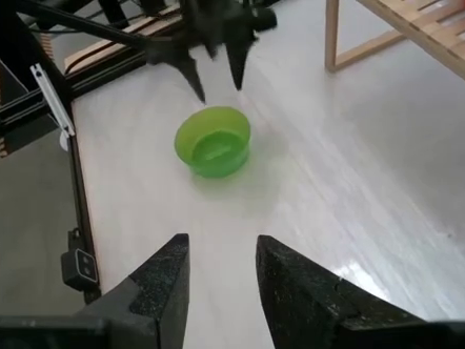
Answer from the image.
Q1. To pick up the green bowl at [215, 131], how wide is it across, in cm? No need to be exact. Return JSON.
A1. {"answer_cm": 12}

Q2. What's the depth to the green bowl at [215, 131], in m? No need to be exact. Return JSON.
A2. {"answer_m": 0.57}

